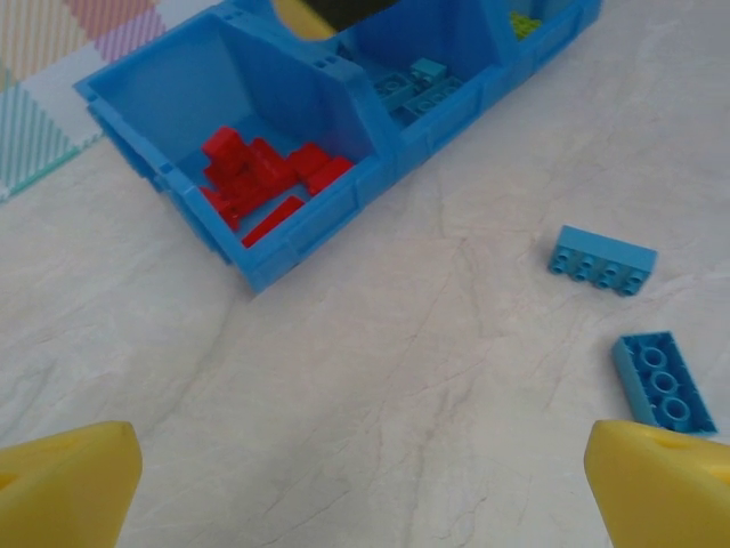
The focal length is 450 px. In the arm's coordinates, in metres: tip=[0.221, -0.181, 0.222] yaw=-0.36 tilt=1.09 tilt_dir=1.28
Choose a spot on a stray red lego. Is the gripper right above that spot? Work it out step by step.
Stray red lego: at (338, 166)
Spot straight below the gripper: (412, 542)
Offset right in the image ≈ -0.039 m
Offset up in the image ≈ 0.280 m
Image right, in the arm's axes = (cos(yaw), sin(yaw)) = (cos(-0.36), sin(-0.36)) = (0.936, -0.352)
Image up, in the arm's axes = (-sin(yaw), cos(yaw)) = (0.352, 0.936)
Move = offset right × image right + offset up × image up = -0.039 × (0.936, -0.352) + 0.280 × (0.352, 0.936) = (0.062, 0.276) m
Goal = tip + move = (0.221, -0.181) + (0.062, 0.276) = (0.283, 0.095) m
Distance to move = √(0.062² + 0.276²) = 0.283 m
Lined up (within 0.02 m)? 0.283 ≥ 0.02, so no
